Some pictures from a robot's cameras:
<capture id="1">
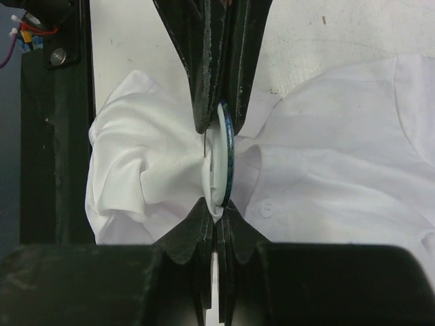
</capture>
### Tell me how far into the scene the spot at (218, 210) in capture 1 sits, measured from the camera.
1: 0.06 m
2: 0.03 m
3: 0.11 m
3

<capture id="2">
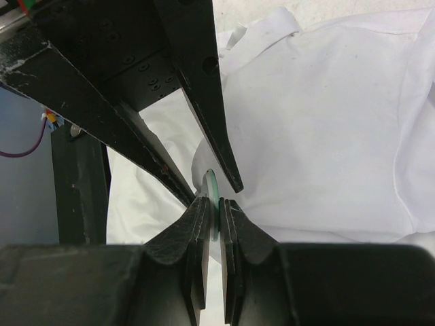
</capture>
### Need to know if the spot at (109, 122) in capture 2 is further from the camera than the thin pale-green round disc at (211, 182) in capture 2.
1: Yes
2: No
2

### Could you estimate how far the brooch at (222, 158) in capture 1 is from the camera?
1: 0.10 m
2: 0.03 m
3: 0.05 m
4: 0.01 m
1

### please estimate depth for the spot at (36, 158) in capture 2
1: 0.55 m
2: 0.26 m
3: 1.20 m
1

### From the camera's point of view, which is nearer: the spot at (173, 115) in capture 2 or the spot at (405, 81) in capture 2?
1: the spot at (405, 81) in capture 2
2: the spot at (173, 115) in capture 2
1

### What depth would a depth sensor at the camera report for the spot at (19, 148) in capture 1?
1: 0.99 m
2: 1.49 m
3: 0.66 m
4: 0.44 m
4

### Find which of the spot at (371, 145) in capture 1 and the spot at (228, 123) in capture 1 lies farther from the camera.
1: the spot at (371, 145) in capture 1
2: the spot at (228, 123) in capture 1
1

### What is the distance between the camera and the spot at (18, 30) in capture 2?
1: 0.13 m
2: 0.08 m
2

